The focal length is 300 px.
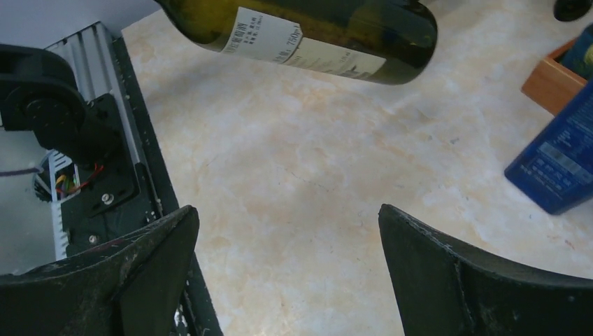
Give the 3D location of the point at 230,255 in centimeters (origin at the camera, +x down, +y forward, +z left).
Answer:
(9.2, 32.5, 7.1)

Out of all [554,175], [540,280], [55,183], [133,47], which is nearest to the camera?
[540,280]

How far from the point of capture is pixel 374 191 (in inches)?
12.82

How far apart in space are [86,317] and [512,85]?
432mm

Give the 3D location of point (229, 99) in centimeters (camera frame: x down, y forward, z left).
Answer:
(-9.9, 42.4, 9.5)

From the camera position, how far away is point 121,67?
1.714ft

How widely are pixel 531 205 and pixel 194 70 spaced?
1.520 ft

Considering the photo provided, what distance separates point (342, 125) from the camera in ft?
1.212

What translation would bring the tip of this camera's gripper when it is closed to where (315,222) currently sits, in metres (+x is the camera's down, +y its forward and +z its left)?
(0.035, 0.174, -0.024)

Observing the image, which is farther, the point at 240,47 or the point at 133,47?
the point at 133,47

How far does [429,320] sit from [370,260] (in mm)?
206

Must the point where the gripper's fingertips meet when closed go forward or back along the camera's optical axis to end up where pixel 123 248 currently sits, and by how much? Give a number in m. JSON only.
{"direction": "back", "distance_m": 0.060}

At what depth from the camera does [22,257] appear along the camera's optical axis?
370 millimetres

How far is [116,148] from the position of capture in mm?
410

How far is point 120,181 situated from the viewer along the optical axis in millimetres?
384

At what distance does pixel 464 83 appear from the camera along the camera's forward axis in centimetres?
36.2

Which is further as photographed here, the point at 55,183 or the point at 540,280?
the point at 55,183

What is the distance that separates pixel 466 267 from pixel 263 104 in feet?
1.180

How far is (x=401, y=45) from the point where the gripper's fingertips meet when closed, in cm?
16.4

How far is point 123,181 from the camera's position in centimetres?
38.3

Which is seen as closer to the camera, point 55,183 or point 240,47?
point 240,47

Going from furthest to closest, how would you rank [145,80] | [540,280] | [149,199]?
[145,80]
[149,199]
[540,280]

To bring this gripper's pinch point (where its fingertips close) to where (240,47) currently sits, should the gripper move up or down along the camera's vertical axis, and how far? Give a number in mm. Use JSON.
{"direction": "up", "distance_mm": 100}

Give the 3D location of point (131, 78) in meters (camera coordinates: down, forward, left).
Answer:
(-0.151, 0.496, 0.273)

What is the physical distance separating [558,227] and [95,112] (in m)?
0.579

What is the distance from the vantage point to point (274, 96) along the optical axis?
0.410 metres

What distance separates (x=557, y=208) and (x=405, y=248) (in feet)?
0.807
